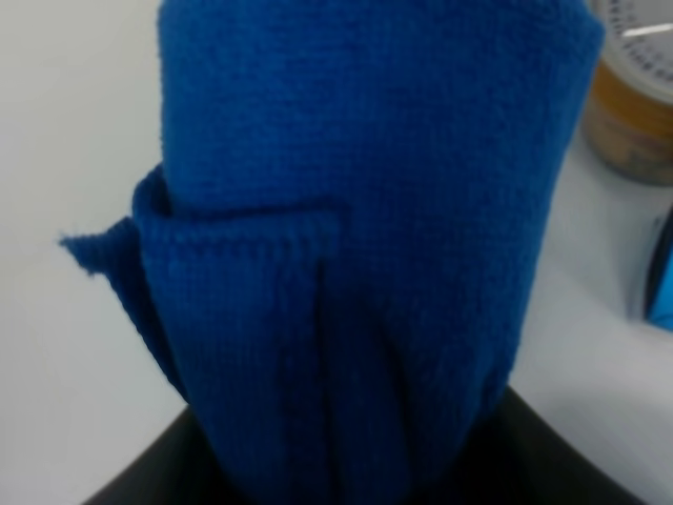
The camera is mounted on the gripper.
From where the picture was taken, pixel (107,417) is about 27.9 cm away.
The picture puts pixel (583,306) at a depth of 22.2 cm.
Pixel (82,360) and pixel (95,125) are 10.9 cm apart.
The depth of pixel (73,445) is 28.3 cm.
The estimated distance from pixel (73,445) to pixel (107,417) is 2.2 cm.
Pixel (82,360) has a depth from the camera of 28.7 cm.
